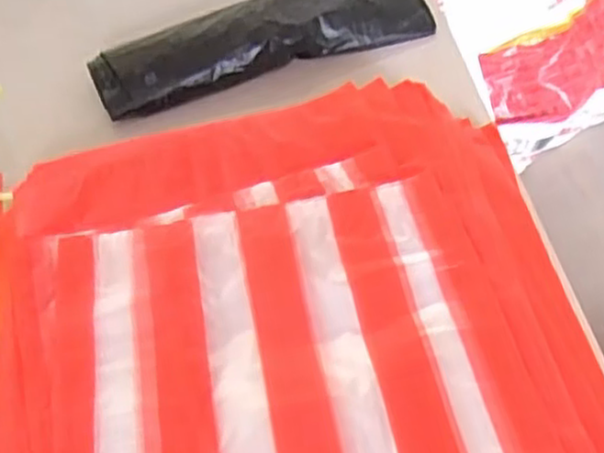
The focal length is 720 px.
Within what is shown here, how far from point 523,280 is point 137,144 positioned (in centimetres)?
34.1

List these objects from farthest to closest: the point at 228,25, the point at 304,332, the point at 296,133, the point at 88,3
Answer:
the point at 88,3 → the point at 228,25 → the point at 296,133 → the point at 304,332

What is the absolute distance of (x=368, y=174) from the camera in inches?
23.05

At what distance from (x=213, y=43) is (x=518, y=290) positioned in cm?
37.0

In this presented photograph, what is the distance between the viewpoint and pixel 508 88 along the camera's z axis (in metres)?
1.087

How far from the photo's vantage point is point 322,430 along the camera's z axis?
1.533 ft

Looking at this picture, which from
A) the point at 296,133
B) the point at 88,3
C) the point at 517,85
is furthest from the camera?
the point at 517,85

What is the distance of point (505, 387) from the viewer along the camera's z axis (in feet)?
1.555

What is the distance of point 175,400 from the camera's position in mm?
481

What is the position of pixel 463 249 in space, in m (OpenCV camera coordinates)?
(0.120, 0.017, 0.541)

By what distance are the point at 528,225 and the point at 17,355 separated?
15.76 inches

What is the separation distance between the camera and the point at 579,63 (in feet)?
3.534

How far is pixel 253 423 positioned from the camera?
47.2 cm

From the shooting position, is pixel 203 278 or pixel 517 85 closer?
pixel 203 278

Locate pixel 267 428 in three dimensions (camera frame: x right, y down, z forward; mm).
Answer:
(-22, 131, 470)

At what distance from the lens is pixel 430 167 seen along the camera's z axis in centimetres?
58.9

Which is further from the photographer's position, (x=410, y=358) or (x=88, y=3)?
(x=88, y=3)

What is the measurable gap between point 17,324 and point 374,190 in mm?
284

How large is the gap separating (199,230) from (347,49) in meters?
0.298

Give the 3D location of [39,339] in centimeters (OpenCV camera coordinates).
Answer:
(-18.6, 8.0, 51.1)

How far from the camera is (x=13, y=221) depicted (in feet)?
1.958

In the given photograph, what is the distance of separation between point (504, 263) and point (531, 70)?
2.027 ft

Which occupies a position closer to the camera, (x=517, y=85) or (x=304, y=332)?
(x=304, y=332)
